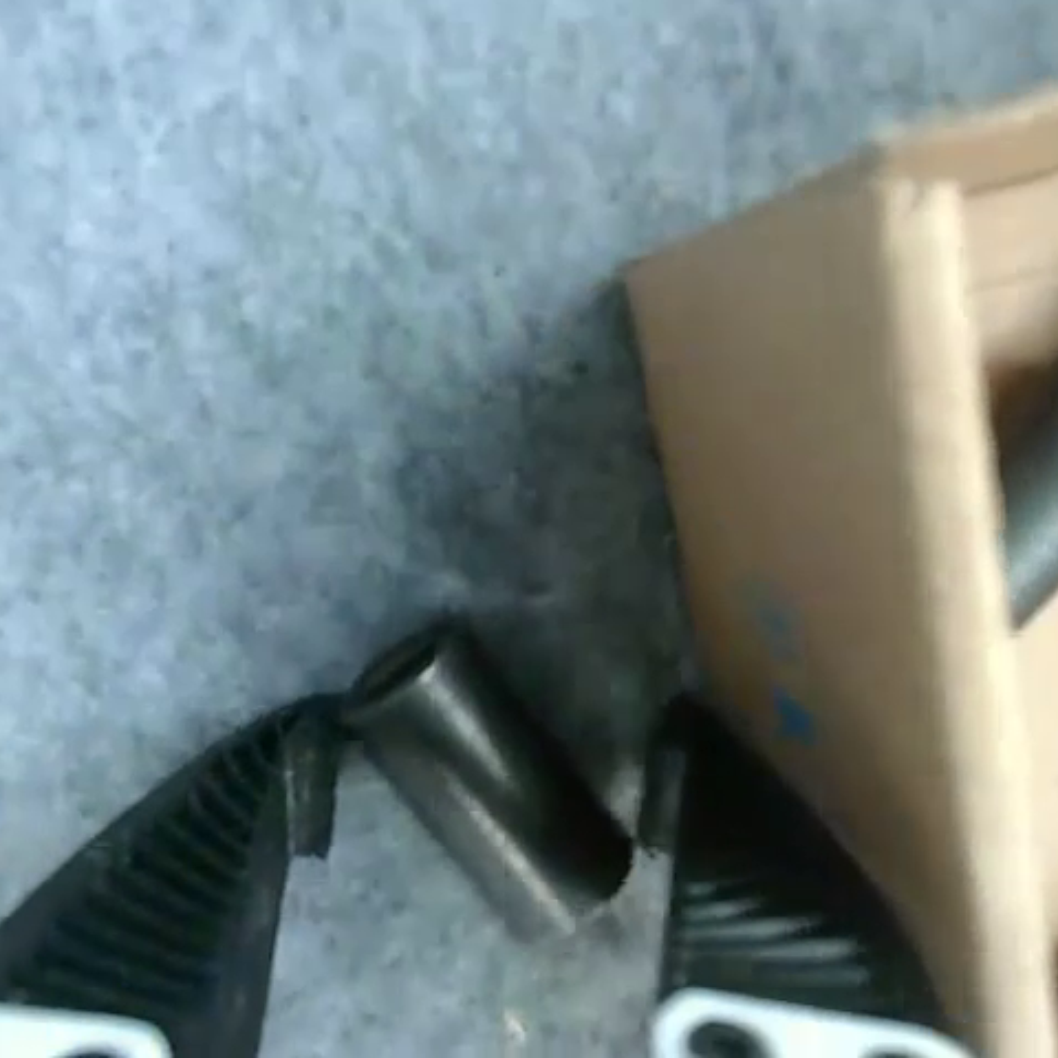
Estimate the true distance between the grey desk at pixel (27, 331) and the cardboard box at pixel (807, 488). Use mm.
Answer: 80mm
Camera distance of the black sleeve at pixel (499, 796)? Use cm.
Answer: 10.3cm
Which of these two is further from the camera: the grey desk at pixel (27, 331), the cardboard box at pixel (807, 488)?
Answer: the grey desk
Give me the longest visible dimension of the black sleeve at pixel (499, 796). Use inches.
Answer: 1.3in
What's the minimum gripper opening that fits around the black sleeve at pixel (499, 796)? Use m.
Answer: 0.016m
